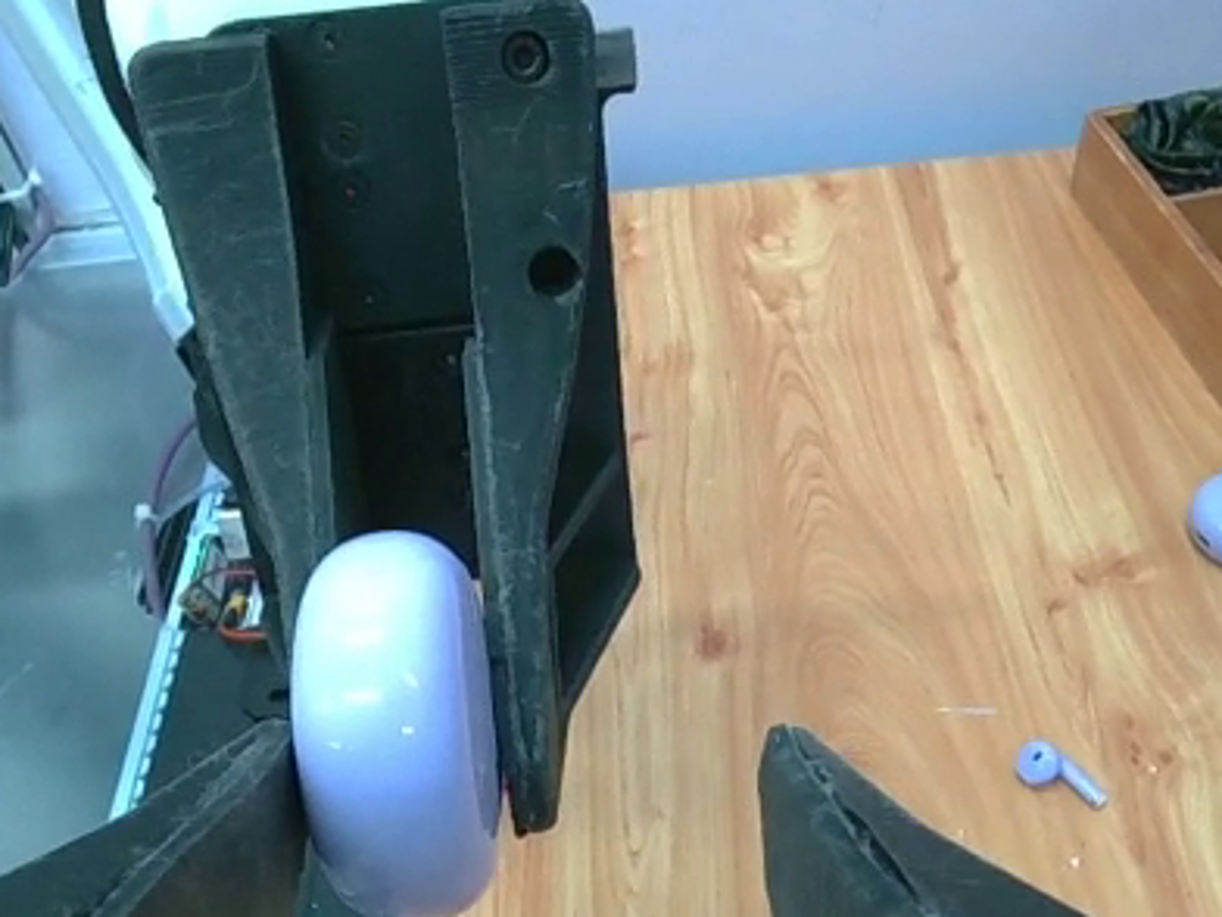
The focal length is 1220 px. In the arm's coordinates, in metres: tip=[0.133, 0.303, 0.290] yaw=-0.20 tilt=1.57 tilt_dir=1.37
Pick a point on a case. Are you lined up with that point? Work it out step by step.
Case: pixel (400, 722)
Spot straight below the gripper: (547, 822)
Offset right in the picture ≈ -0.012 m
Offset up in the picture ≈ -0.005 m, ignoring height (the point only appears above the landing spot because of the viewpoint)
Picture right, in the arm's axes = (cos(yaw), sin(yaw)) = (cos(-0.20), sin(-0.20)) = (0.980, -0.199)
Picture up, in the arm's axes = (-sin(yaw), cos(yaw)) = (0.199, 0.980)
Move = offset right × picture right + offset up × picture up = -0.012 × (0.980, -0.199) + (-0.005) × (0.199, 0.980) = (-0.013, -0.003) m
New position = tip + move = (0.133, 0.303) + (-0.013, -0.003) = (0.120, 0.300) m
Distance to move = √((-0.013)² + (-0.003)²) = 0.013 m
Lined up (within 0.02 m)? 0.013 < 0.02, so yes
